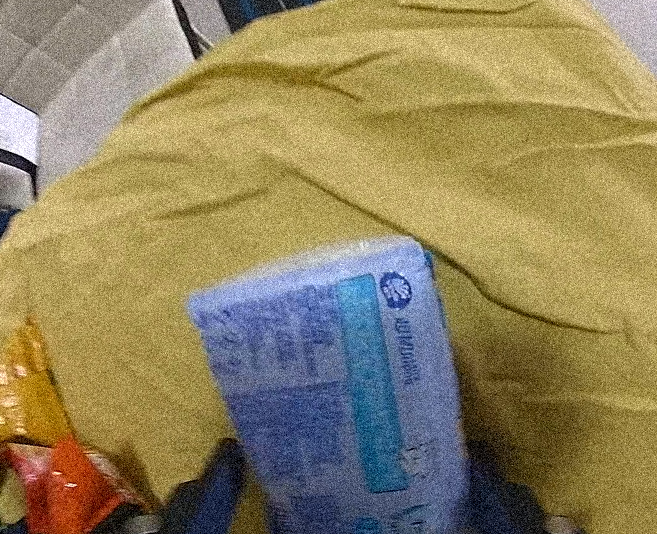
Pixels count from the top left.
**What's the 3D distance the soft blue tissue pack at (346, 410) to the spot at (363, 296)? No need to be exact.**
roughly 27 mm

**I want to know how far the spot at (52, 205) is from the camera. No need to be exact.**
roughly 181 mm

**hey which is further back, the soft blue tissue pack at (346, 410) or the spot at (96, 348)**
the spot at (96, 348)

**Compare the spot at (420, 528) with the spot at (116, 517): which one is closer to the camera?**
the spot at (420, 528)

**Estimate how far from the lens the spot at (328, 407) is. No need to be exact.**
roughly 89 mm

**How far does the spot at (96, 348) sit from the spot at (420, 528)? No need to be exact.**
roughly 155 mm

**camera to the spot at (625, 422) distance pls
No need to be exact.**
roughly 92 mm

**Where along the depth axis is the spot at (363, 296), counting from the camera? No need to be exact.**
roughly 88 mm

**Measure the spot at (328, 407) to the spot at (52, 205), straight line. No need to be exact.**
roughly 194 mm

